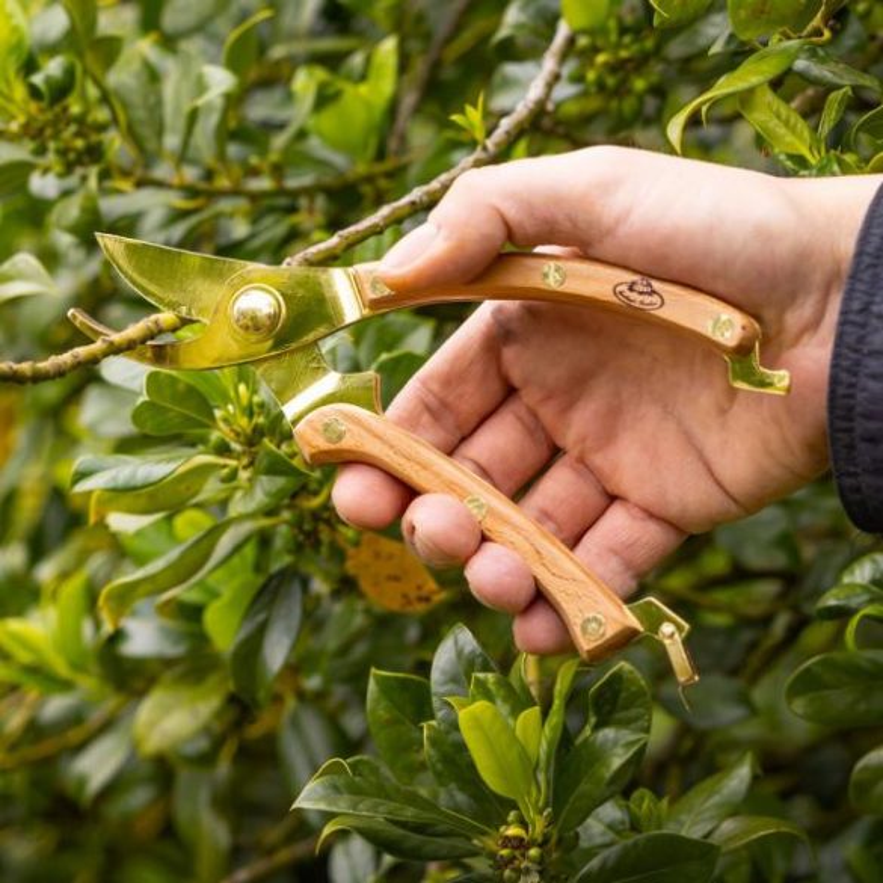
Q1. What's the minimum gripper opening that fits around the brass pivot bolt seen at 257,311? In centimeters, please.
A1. 1.5 cm.

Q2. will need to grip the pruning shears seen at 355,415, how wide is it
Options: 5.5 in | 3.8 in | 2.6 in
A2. 2.6 in

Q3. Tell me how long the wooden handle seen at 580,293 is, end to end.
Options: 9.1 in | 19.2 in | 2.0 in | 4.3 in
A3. 4.3 in

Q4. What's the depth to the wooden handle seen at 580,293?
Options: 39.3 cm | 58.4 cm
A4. 58.4 cm

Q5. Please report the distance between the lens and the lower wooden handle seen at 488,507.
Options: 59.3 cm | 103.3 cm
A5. 59.3 cm

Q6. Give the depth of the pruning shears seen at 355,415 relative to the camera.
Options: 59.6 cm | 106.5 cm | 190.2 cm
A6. 59.6 cm

